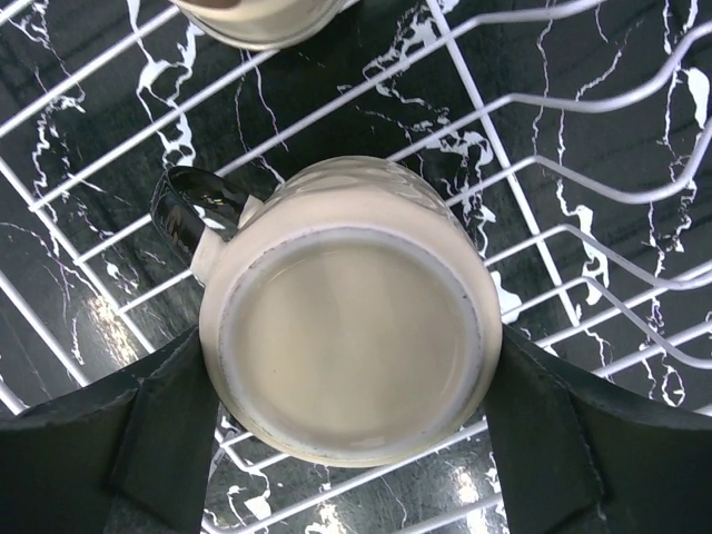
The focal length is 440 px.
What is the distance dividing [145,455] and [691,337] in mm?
261

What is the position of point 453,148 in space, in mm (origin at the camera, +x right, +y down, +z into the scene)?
(43, -57, 203)

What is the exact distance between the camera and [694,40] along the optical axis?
0.188 meters

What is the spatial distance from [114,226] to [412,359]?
0.175 m

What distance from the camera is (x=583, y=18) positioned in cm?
18.6

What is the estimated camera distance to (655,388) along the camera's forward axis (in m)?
0.238

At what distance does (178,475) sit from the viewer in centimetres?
10.0

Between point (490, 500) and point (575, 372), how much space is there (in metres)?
0.206

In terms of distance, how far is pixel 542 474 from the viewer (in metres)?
0.095

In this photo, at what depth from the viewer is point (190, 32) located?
19.0cm

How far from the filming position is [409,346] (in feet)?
0.378

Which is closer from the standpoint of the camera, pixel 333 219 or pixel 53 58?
pixel 333 219

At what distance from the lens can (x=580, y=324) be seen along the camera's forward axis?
22.7 centimetres

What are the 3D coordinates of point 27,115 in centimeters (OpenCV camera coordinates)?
(-15.5, -7.3, 20.0)

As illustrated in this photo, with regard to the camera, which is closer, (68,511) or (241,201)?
(68,511)

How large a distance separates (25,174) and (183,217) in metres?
0.130
